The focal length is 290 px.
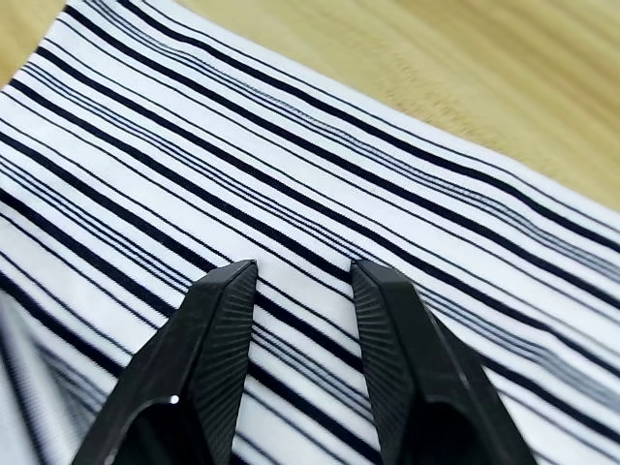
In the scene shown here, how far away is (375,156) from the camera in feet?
0.39

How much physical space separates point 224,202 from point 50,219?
6.3cm

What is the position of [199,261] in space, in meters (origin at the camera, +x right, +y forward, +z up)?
(-0.039, 0.104, -0.004)

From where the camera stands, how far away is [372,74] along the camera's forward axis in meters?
0.13

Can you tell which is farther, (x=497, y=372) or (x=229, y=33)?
(x=229, y=33)

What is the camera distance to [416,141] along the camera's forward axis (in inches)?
4.69

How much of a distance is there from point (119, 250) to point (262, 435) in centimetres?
7.8

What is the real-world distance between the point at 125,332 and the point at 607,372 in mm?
150

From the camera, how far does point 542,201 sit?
10.9 centimetres

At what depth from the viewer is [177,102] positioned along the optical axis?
0.13 metres

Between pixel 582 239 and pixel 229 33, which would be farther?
pixel 229 33

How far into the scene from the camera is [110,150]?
0.12m

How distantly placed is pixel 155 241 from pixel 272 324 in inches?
2.05

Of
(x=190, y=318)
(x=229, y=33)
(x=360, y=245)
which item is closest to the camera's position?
(x=190, y=318)

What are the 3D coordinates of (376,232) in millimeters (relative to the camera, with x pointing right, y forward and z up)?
(24, 107, 6)

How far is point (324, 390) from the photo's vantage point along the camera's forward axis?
8.7 cm

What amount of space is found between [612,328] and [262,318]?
0.369 feet

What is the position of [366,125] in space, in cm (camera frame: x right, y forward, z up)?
(2.4, 12.2, 5.1)

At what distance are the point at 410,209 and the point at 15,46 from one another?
0.20 meters

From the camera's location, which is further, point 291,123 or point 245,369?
point 291,123

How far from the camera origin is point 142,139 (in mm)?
120

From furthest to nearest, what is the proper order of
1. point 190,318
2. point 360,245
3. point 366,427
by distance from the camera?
point 360,245, point 366,427, point 190,318

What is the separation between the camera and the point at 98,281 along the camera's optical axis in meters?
0.10
